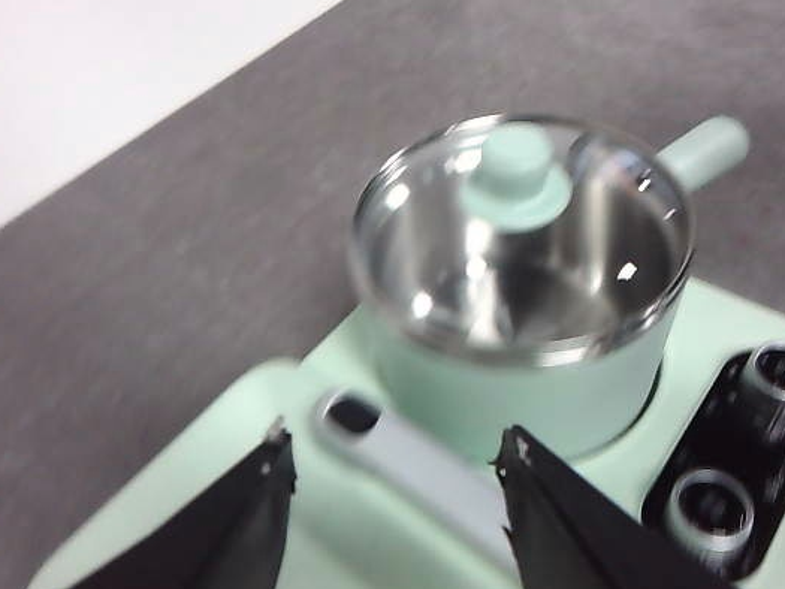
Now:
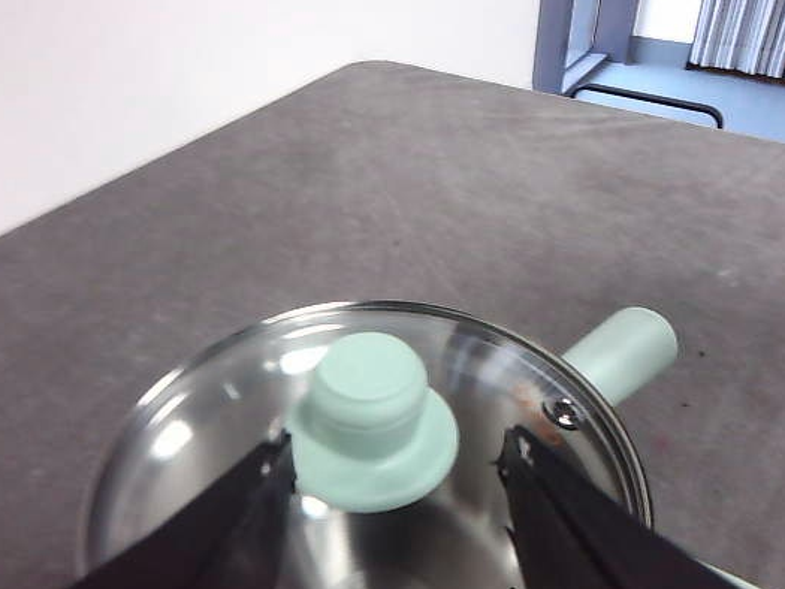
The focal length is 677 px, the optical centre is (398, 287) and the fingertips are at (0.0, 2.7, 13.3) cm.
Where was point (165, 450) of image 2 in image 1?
[393, 203]
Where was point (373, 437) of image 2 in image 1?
[518, 187]
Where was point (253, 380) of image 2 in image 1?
[440, 170]
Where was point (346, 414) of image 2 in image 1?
[503, 173]
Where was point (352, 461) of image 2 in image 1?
[504, 201]
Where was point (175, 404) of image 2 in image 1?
[399, 173]
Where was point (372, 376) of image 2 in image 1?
[519, 148]
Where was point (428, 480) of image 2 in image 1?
[551, 213]
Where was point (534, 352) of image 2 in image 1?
[626, 140]
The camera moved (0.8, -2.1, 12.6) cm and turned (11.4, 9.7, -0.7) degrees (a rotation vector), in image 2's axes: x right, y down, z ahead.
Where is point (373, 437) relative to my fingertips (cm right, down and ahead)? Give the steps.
Same point in image 1: (518, 187)
Lens distortion: small
Without the rotation = (518, 187) rotated by (-11.4, -9.7, 0.7) degrees = (402, 324)
Parallax in y = 324 - 437 = -113 px
Pixels from centre = 324 - 287 = 37 px
Depth = (focal length * move down - pixels from centre * move ahead) / parallax = (677 * (-2.1) - 37 * 12.6) / (-113) = (-1421.7 - 466.2) / (-113) = -1887.9 / (-113) = 16.7 cm
Right of the camera = (x - centre x) * depth / focal length = (373 - 398) * 16.7 / 677 = -0.6 cm
Down from the camera = (y - centre y) * depth / focal length = (437 - 287) * 16.7 / 677 = 3.7 cm
From the fingertips = (right, down, depth) - fingertips = (-0.6, 3.7, 16.7) - (0.0, 2.7, 13.3) = (-0.6, 1.0, 3.4) cm
If I closed now, would that point be between the fingertips? no
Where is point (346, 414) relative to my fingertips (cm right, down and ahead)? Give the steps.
Same point in image 1: (503, 173)
Lens distortion: small
Without the rotation = (503, 173) rotated by (-11.4, -9.7, 0.7) degrees = (387, 310)
Parallax in y = 310 - 414 = -104 px
Pixels from centre = 310 - 287 = 23 px
Depth = (focal length * move down - pixels from centre * move ahead) / parallax = (677 * (-2.1) - 23 * 12.6) / (-104) = (-1421.7 - 289.8) / (-104) = -1711.5 / (-104) = 16.5 cm
Right of the camera = (x - centre x) * depth / focal length = (346 - 398) * 16.5 / 677 = -1.3 cm
Down from the camera = (y - centre y) * depth / focal length = (414 - 287) * 16.5 / 677 = 3.1 cm
From the fingertips = (right, down, depth) - fingertips = (-1.3, 3.1, 16.5) - (0.0, 2.7, 13.3) = (-1.3, 0.4, 3.2) cm
If I closed now, would that point be between the fingertips? no
